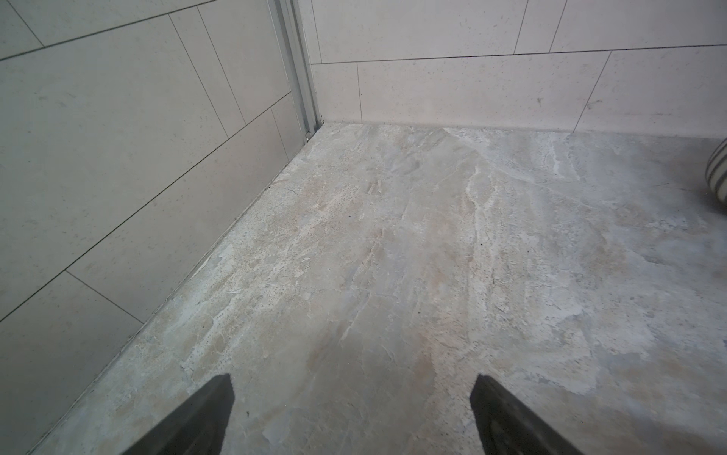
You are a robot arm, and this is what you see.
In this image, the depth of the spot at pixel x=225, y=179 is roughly 13in.
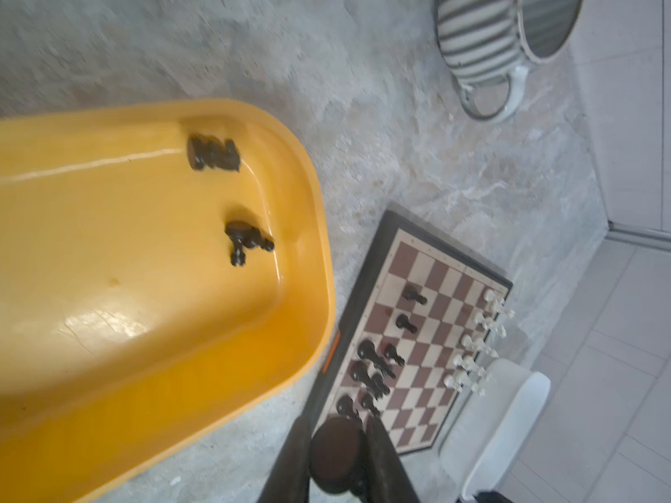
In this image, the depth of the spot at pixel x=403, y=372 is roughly 14in.
